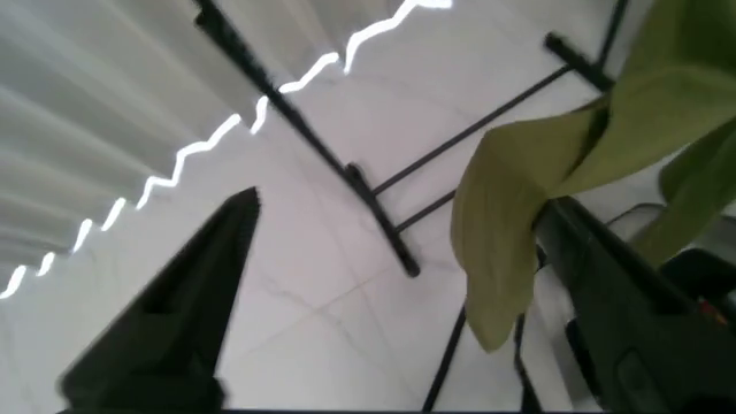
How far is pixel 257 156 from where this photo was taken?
1351 millimetres

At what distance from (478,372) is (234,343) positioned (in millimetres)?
702

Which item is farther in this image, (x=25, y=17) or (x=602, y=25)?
(x=602, y=25)

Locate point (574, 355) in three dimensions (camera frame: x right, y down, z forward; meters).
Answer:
(0.354, 0.252, 0.622)

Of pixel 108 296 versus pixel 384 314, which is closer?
pixel 384 314

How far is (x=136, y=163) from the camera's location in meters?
1.348

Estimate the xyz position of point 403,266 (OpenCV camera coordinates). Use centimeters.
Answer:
(10.3, 16.0, 101.0)

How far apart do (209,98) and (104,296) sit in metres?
0.824

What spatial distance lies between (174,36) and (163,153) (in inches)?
18.77

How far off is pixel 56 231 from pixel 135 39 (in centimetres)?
86.5

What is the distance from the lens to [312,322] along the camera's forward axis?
1058 mm

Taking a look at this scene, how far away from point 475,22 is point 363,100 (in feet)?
1.504

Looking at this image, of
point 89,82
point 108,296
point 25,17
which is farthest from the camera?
point 108,296

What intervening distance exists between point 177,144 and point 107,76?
1.171 feet

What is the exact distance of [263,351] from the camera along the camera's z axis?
42.30 inches

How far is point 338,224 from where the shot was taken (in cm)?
114.6

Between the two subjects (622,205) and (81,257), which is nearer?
(622,205)

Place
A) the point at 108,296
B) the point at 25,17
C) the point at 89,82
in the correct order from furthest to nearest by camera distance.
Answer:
the point at 108,296
the point at 89,82
the point at 25,17

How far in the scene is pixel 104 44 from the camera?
103.0 cm

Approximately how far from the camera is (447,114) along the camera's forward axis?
116.3 cm

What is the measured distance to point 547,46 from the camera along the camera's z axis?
1.109 m

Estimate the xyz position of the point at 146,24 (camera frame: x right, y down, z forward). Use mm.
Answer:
(-613, -512, 1032)

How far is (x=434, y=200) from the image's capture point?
1077 mm
